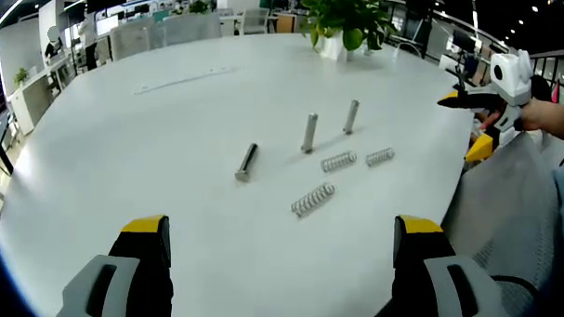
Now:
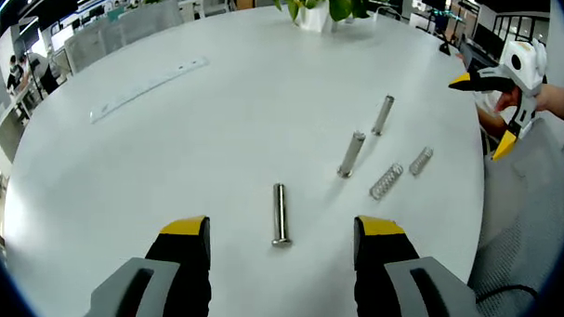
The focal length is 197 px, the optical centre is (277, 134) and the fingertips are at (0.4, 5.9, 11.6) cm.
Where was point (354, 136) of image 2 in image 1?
[309, 116]
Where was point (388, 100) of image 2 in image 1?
[354, 104]
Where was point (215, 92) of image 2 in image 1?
[234, 90]
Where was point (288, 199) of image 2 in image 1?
[257, 155]
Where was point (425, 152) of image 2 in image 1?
[386, 151]
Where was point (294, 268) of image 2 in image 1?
[246, 195]
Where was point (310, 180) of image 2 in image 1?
[280, 151]
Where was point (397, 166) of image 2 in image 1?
[351, 154]
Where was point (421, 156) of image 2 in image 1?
[380, 153]
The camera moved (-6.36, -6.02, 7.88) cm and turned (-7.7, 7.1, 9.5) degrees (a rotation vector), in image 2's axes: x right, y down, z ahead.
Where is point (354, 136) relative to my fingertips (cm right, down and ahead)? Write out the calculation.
Match in image 1: (309, 116)
Lens distortion: small
Without the rotation = (309, 116) rotated by (7.7, -7.1, -9.5) degrees = (279, 86)
Disparity in x = 279 - 354 = -75 px
Pixels from centre = 279 - 277 = 2 px
Depth = (focal length * move right - pixels from centre * move ahead) / disparity = (197 * (-6.36) - 2 * 7.88) / (-75) = (-1252.92 - 15.76) / (-75) = -1268.68 / (-75) = 16.9 cm
Right of the camera: about 7.0 cm
Down from the camera: about 0.1 cm
Offset = (right, down, depth) - fingertips = (7.0, 0.1, 16.9) - (0.4, 5.9, 11.6) = (6.6, -5.8, 5.3) cm
Between the fingers? no
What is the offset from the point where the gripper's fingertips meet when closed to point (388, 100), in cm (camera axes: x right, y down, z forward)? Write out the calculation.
Match in image 1: (354, 104)
Lens distortion: too large to triangulate
Estimated depth: about 20.6 cm
Right of the camera: about 13.3 cm
Down from the camera: about -4.0 cm
Offset = (right, down, depth) - fingertips = (13.3, -4.0, 20.6) - (0.4, 5.9, 11.6) = (12.9, -9.9, 9.0) cm
Between the fingers? no
